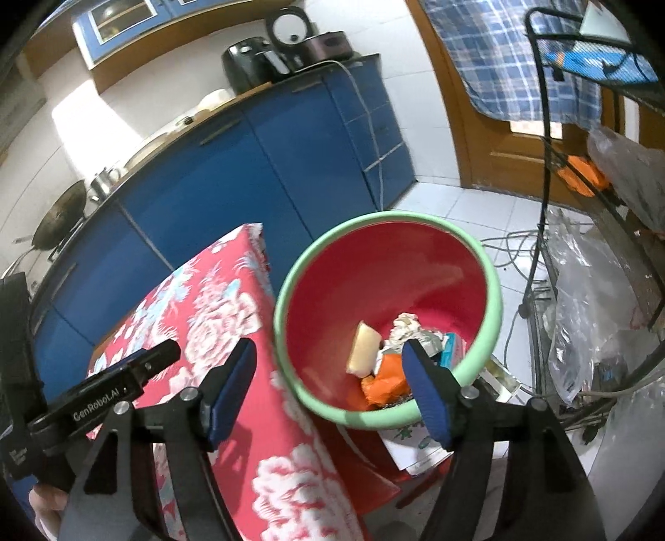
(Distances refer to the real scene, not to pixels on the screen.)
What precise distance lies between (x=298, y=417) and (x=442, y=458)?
0.902 ft

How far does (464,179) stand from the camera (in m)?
1.133

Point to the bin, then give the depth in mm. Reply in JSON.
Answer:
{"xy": [495, 300], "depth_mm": 174}

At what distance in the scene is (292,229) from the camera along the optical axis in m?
0.931

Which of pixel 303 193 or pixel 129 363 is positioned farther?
pixel 303 193

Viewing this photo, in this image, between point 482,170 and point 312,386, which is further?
point 482,170

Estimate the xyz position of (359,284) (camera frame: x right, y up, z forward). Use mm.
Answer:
(43, -12, 383)

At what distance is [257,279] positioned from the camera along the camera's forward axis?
0.331 meters

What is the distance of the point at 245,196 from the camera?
2.516 feet

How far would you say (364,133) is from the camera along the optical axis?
40.05 inches

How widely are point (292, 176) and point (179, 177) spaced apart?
1.309ft

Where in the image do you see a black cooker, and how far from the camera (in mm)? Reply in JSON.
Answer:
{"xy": [254, 67], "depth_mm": 748}

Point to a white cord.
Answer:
(375, 142)

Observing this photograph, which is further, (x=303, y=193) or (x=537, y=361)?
(x=303, y=193)

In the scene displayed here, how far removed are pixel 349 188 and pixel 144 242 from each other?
2.703 ft

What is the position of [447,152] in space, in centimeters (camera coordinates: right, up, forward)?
(59.8, 63.5, 110.3)

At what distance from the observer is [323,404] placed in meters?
0.204

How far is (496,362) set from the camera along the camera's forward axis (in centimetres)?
35.9

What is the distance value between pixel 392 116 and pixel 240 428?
1.379m

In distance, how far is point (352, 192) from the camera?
1.076 meters
